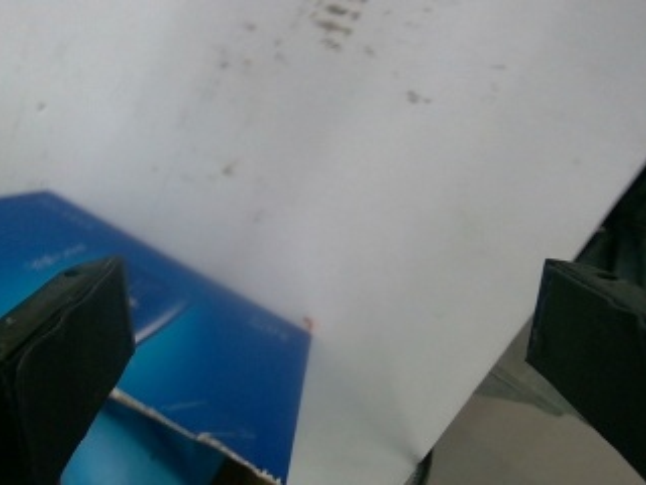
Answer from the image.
When the spot at column 620, row 273 and the spot at column 91, row 207 are compared by distance to the camera, the closer is the spot at column 91, row 207.
The depth at the spot at column 499, row 150 is thirteen inches.
Relative to the camera, the spot at column 372, row 140 sits at a depth of thirteen inches.
In this image, the depth of the spot at column 140, row 63 is roughly twelve inches.
